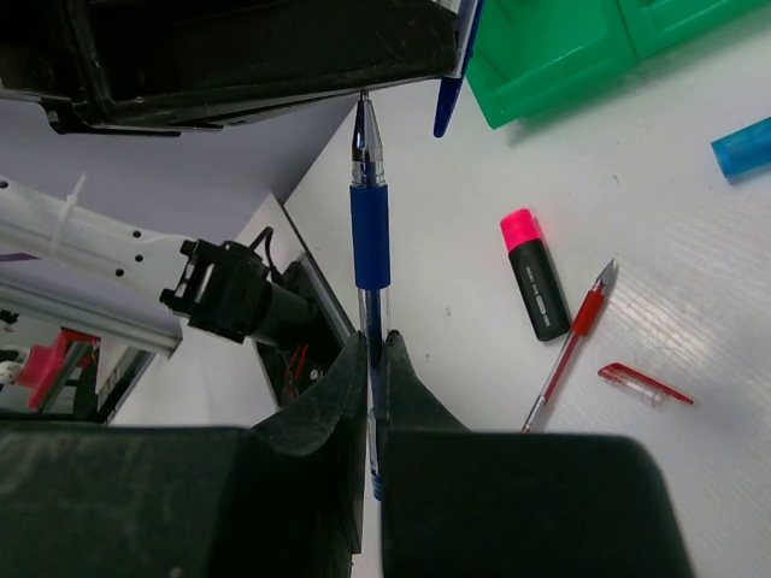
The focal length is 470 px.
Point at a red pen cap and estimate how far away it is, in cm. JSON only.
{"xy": [521, 229], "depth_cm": 35.3}
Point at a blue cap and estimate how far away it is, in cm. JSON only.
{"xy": [742, 151], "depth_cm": 26.6}
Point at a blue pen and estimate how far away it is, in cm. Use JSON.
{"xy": [368, 183], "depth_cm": 12.3}
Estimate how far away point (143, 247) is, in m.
0.40
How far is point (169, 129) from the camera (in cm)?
13.3
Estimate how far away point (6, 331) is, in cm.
117.5
